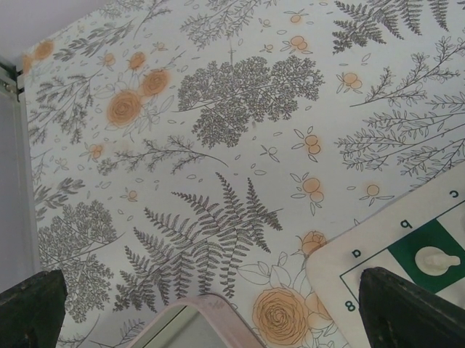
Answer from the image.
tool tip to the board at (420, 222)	18.4 centimeters.
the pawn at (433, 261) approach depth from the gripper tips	7.4 centimeters.
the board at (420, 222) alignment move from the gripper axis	Right 14.2 centimeters, down 4.8 centimeters.
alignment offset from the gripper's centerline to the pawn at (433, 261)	Right 13.2 centimeters, down 5.3 centimeters.
